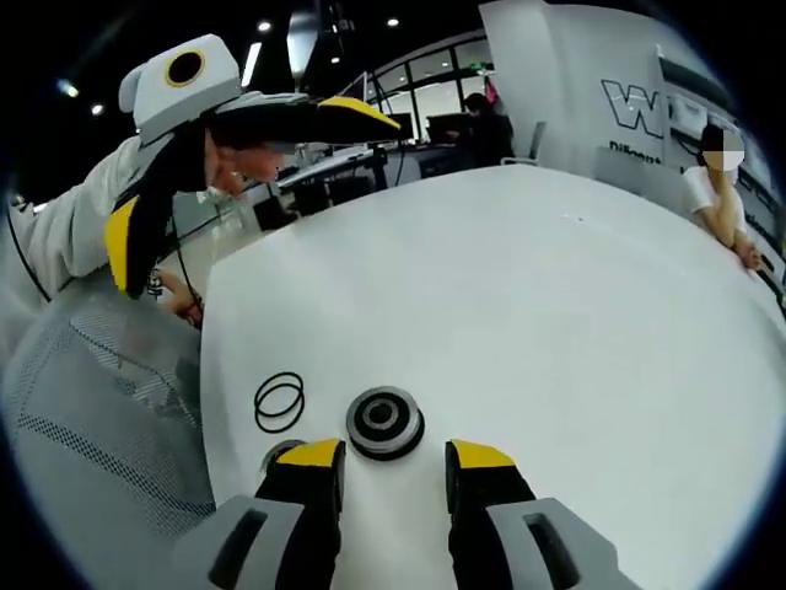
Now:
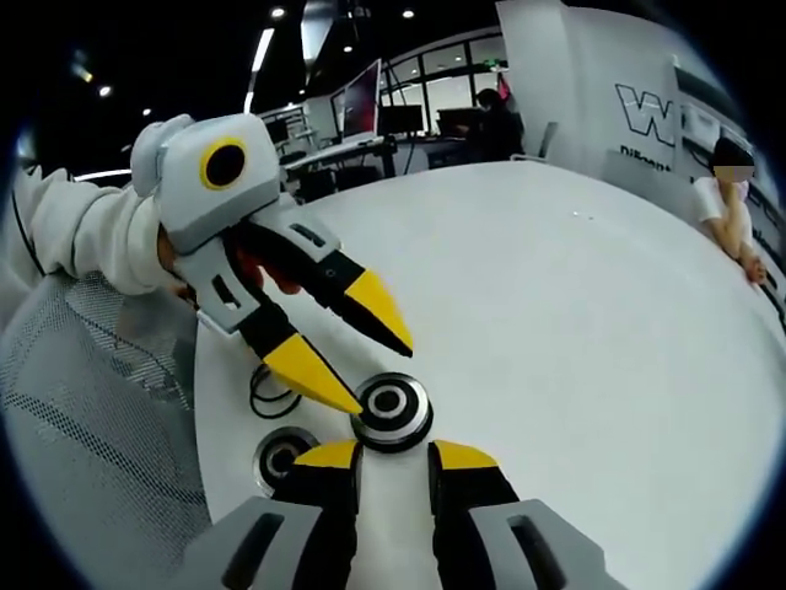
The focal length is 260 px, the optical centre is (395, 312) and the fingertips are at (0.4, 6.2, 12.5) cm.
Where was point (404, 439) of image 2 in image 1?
[397, 448]
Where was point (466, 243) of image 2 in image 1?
[456, 254]
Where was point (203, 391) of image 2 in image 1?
[209, 408]
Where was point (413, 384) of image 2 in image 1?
[405, 397]
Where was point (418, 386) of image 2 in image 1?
[409, 400]
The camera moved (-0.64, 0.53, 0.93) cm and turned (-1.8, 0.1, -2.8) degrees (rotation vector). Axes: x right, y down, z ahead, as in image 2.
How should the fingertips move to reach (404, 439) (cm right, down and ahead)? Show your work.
In image 1: (397, 448)
Lens distortion: too large to triangulate
Depth by eye ~ 11.5 cm
Right of the camera ~ 0.4 cm
Down from the camera ~ 6.1 cm
Offset = (right, down, depth) - fingertips = (0.4, 6.1, 11.5) - (0.4, 6.2, 12.5) = (0.0, -0.1, -1.0) cm
Between the fingers? yes
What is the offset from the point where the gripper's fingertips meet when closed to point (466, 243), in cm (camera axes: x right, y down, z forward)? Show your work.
In image 1: (456, 254)
Lens distortion: small
With the camera's turn undone = (456, 254) rotated by (1.8, -0.1, 2.8) degrees = (459, 248)
Shift in x = 459 - 466 = -7 px, too small to triangulate
Depth by eye ~ 28.3 cm
Right of the camera ~ 8.0 cm
Down from the camera ~ -7.9 cm
Offset = (right, down, depth) - fingertips = (8.0, -7.9, 28.3) - (0.4, 6.2, 12.5) = (7.6, -14.1, 15.8) cm
Between the fingers? no
